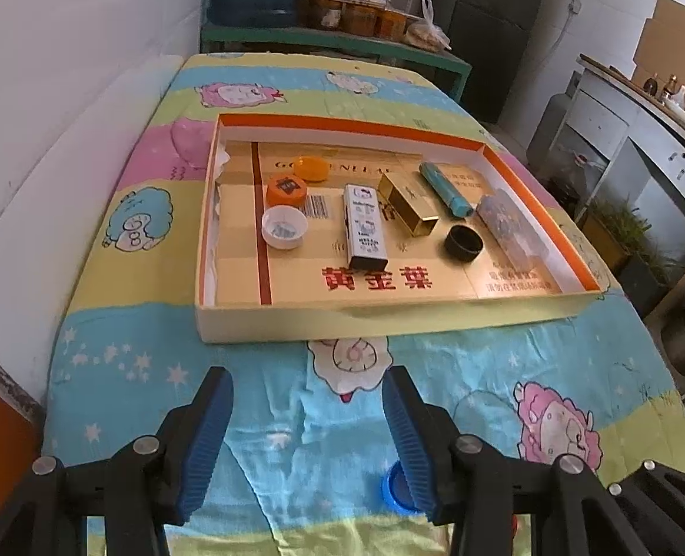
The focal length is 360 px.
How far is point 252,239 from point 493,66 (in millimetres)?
2241

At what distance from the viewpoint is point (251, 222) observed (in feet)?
0.804

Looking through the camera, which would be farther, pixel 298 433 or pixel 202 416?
pixel 298 433

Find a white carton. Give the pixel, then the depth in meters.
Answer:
[362,232], 0.247 meters

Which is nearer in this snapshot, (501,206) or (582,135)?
(501,206)

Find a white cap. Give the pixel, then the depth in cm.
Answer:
(283, 227), 23.9 cm

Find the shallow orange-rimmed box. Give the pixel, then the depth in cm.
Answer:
(373,319), 19.3 cm

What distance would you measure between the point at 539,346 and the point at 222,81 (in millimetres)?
523

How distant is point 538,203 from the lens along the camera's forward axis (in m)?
0.314

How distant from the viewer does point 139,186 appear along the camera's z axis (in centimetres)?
25.7

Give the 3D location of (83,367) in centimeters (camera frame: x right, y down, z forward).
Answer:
(-13.6, 4.8, 15.1)

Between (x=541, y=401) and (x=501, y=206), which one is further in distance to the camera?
(x=501, y=206)

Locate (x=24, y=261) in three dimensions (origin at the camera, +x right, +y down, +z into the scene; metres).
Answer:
(-0.163, -0.009, 0.133)

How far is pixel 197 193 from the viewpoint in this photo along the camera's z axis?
0.265 m

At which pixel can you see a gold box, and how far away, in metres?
(408, 202), 0.272 metres

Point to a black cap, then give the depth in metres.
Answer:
(464, 245), 0.282 metres

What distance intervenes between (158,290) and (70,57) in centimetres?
17.1

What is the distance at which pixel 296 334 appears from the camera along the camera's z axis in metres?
0.188

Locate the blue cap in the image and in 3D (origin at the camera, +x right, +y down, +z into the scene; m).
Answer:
(392, 487), at (0.025, 0.096, 0.145)

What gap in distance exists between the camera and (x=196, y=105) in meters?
0.388

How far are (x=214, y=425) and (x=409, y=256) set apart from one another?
0.197 meters

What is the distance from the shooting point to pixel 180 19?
46.4 cm

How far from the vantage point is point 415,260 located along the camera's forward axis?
0.260 meters
